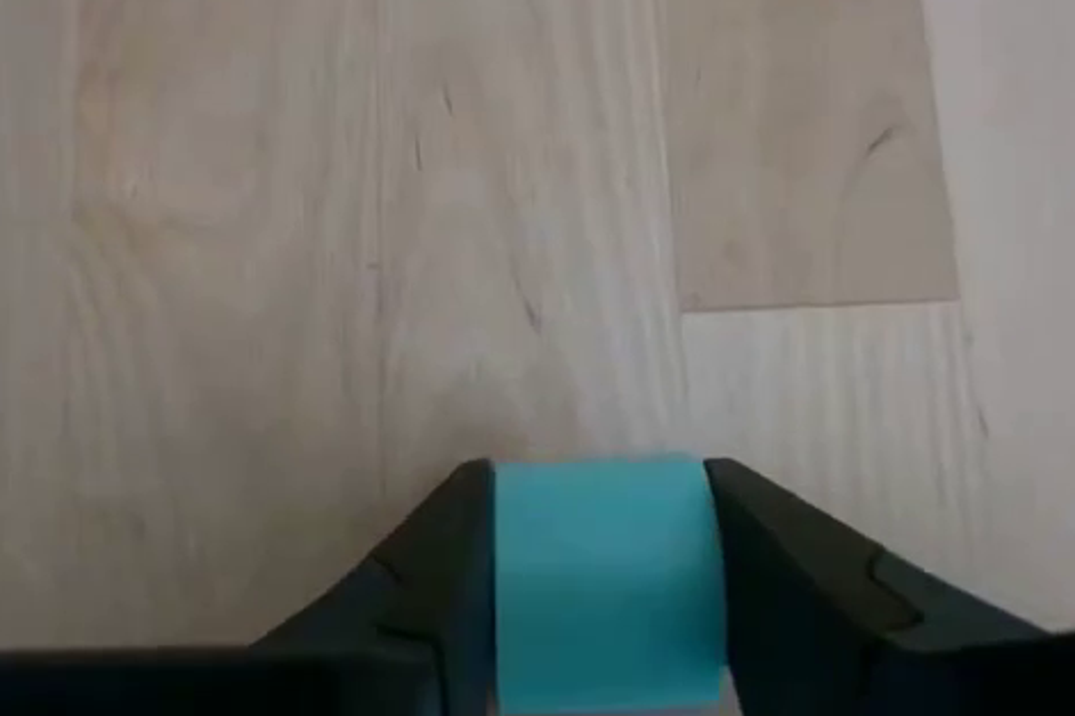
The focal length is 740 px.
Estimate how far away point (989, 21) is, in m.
0.119
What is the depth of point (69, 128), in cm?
10.3
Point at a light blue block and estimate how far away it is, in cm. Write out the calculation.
Location: (610, 582)
Edges: (603, 462), (614, 711)
Size in the image = sqrt((614 - 603)^2 + (711 - 462)^2) = 249 px
Real size: about 3.1 cm
Depth = focal length * real size / size in the image = 740 * 3.1 / 249 = 9.2 cm
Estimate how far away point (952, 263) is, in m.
0.113
